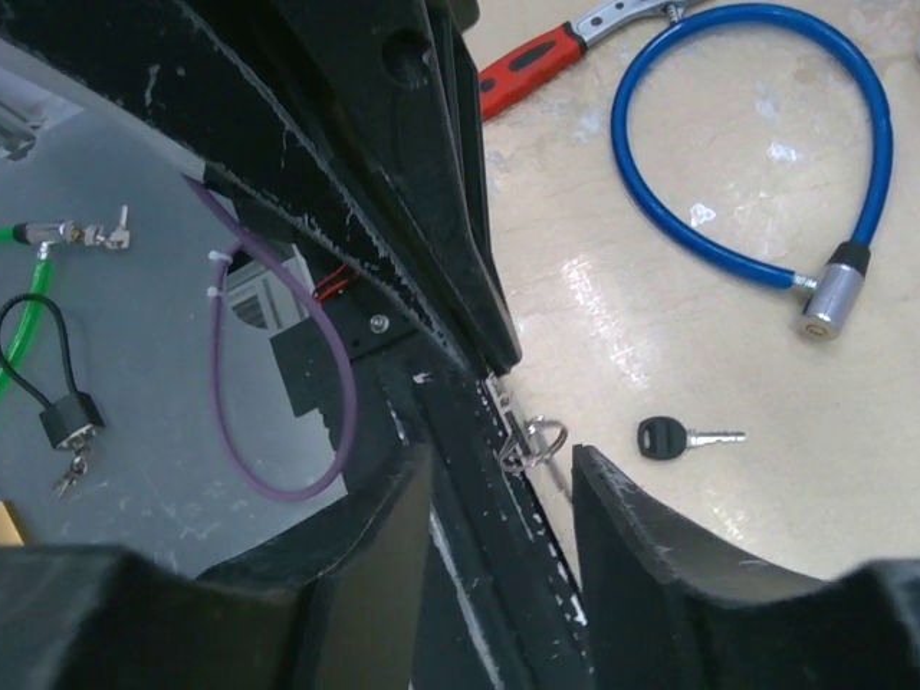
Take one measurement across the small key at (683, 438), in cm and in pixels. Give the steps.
Physical size ≈ 6.4 cm
Edge pixels: (637, 438), (745, 438)
Size in the image = 745 − 637 = 108 px
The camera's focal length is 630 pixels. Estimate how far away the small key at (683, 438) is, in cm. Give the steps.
Distance = focal length × physical size ÷ size in the image = 630 × 6.4 ÷ 108 = 37.3 cm
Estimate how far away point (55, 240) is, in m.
0.512
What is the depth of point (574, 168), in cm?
44.9
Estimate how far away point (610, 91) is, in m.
0.460
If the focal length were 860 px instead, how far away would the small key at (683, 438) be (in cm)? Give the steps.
Distance = focal length × physical size ÷ size in the image = 860 × 6.4 ÷ 108 = 51.0 cm
